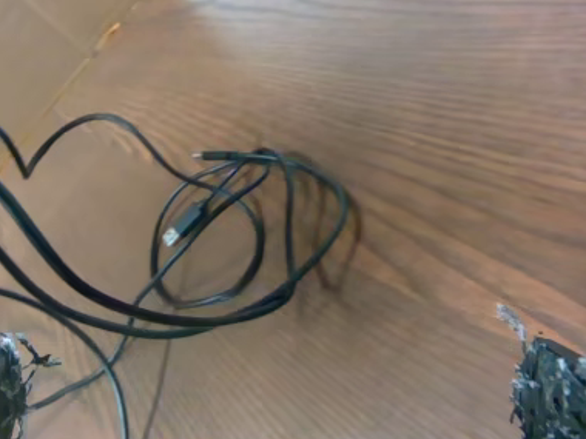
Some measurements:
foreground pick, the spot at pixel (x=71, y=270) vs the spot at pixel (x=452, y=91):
the spot at pixel (x=452, y=91)
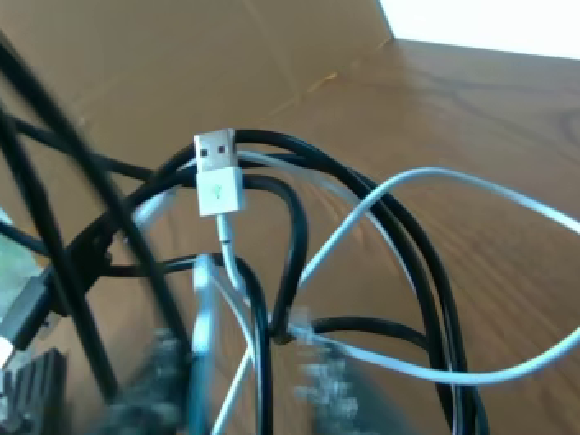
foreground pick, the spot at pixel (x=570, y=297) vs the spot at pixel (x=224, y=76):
the spot at pixel (x=570, y=297)
